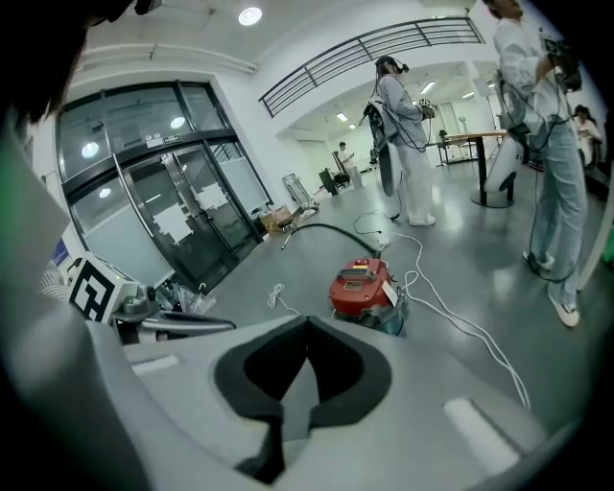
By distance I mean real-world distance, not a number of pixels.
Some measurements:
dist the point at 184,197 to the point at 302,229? 2.11 m
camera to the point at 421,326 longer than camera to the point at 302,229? no
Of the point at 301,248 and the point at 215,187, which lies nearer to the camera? the point at 301,248
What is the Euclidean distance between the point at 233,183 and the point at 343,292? 3.17 m
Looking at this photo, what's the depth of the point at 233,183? 2.75 m
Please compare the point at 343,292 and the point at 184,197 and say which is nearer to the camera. the point at 343,292
